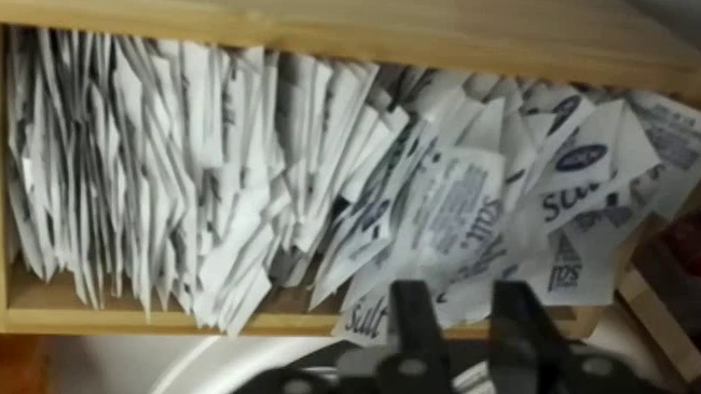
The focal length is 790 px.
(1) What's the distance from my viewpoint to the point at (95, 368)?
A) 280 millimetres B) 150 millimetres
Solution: A
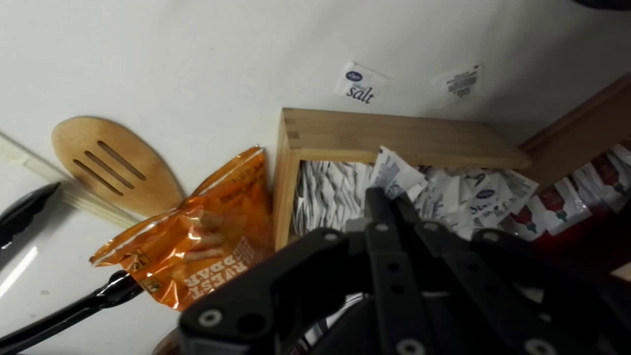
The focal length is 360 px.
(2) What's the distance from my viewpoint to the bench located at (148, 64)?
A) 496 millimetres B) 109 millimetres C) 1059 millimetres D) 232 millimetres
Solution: D
